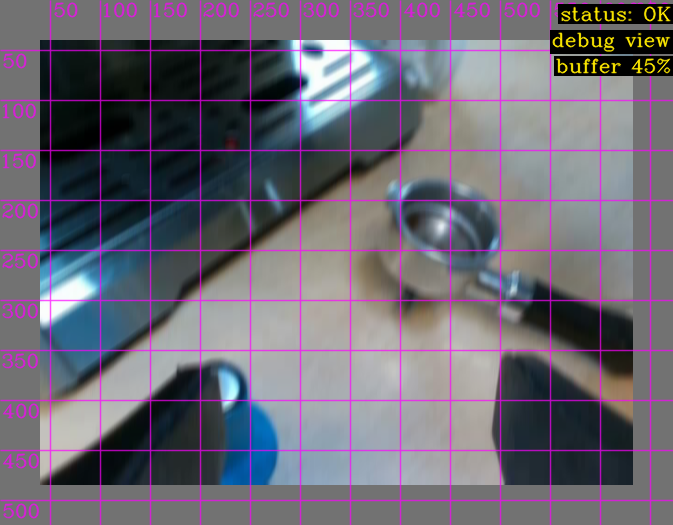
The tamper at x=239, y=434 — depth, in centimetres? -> 22.5
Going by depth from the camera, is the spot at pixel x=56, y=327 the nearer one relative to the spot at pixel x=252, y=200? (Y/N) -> Y
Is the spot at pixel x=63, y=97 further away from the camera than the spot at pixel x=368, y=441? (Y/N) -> Y
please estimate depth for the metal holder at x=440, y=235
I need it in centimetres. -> 31.5
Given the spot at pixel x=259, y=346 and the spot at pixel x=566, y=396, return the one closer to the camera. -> spot at pixel x=566, y=396
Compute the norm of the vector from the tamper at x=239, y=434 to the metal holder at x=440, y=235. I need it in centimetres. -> 15.8
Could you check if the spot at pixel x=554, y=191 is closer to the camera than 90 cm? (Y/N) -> Y
